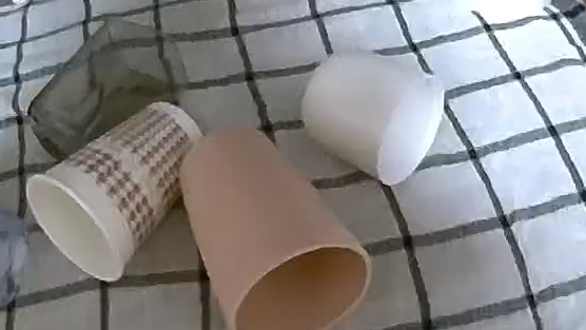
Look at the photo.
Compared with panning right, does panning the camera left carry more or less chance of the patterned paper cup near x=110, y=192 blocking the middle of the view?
More.
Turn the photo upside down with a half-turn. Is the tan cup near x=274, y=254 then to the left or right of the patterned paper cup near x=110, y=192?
Left.
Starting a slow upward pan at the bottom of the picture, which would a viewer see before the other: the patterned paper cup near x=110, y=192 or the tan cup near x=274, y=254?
The tan cup.
